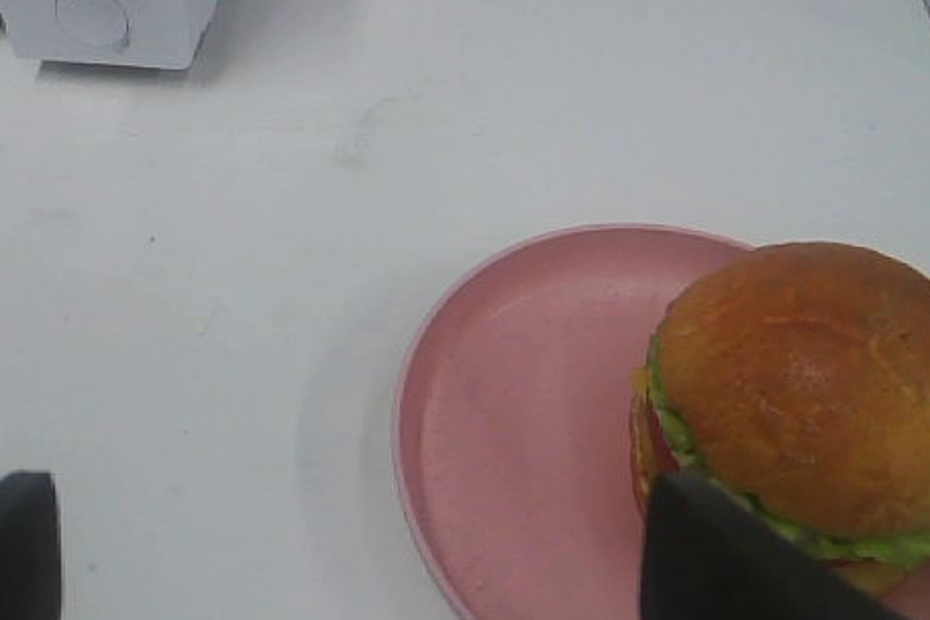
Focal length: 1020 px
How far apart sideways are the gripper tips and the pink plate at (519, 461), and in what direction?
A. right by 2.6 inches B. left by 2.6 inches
A. right by 2.6 inches
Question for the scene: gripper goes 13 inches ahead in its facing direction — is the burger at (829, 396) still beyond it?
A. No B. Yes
A. No
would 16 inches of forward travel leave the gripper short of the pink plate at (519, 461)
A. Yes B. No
B. No
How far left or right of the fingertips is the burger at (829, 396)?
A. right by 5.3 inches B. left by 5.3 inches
A. right by 5.3 inches
